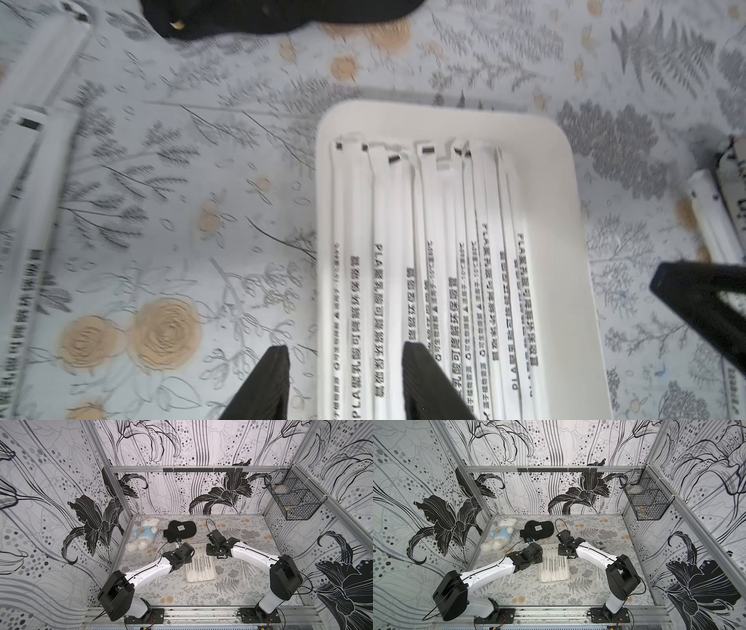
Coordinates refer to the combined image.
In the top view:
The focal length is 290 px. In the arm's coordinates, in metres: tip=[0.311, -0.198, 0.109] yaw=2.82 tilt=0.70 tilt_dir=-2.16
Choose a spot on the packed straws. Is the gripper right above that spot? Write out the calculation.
Packed straws: pixel (437, 246)
Going straight down, the gripper lands at: (308, 306)
Gap right in the image ~ 0.090 m
Gap up in the image ~ 0.036 m
Image right, in the arm's axes = (cos(yaw), sin(yaw)) = (cos(2.82), sin(2.82)) = (-0.949, 0.316)
Image up, in the arm's axes = (-sin(yaw), cos(yaw)) = (-0.316, -0.949)
Move = gap right * image right + gap up * image up = 0.090 * (-0.949, 0.316) + 0.036 * (-0.316, -0.949) = (-0.097, -0.006) m
Target = tip + move = (0.311, -0.198) + (-0.097, -0.006) = (0.214, -0.204) m
Distance to move = sqrt((-0.097)**2 + (-0.006)**2) = 0.097 m
Lined up (within 0.02 m)? 0.097 >= 0.02, so no
